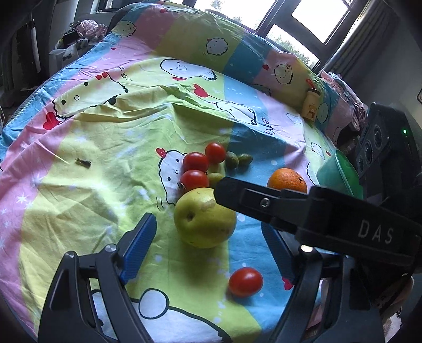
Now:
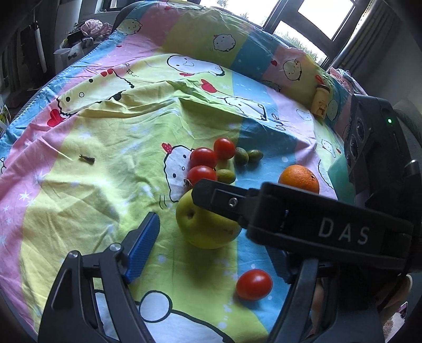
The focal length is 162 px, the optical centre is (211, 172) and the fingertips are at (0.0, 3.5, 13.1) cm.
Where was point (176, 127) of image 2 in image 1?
[169, 132]
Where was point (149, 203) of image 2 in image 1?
[147, 205]
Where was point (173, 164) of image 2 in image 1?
[168, 168]
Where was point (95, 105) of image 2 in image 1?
[90, 109]
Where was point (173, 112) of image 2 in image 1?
[166, 117]
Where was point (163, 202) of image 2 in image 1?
[160, 204]
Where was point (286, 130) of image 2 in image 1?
[275, 134]
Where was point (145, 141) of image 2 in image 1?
[140, 146]
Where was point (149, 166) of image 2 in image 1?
[144, 171]
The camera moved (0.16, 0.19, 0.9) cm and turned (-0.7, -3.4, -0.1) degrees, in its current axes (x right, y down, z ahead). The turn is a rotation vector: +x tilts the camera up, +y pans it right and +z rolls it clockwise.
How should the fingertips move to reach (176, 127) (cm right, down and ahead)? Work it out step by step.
Same point in image 1: (169, 132)
Lens distortion: small
With the camera's turn undone = (169, 132) rotated by (0.7, 3.4, 0.1) degrees = (179, 130)
Parallax in x = 179 - 176 = 3 px, too small to triangulate
Depth by eye: about 18.1 cm
Right of the camera: about -4.2 cm
Down from the camera: about -5.3 cm
From the fingertips = (right, down, depth) - fingertips = (-4.2, -5.3, 18.1) - (0.0, 3.5, 13.1) = (-4.2, -8.8, 5.0) cm
Between the fingers? no
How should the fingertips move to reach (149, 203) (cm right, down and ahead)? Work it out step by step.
Same point in image 1: (147, 205)
Lens distortion: small
With the camera's turn undone = (147, 205) rotated by (0.7, 3.4, 0.1) degrees = (158, 202)
Parallax in x = 158 - 149 = 9 px, too small to triangulate
Depth by eye: about 11.5 cm
Right of the camera: about -4.7 cm
Down from the camera: about 2.3 cm
From the fingertips = (right, down, depth) - fingertips = (-4.7, 2.3, 11.5) - (0.0, 3.5, 13.1) = (-4.7, -1.2, -1.6) cm
Between the fingers? maybe
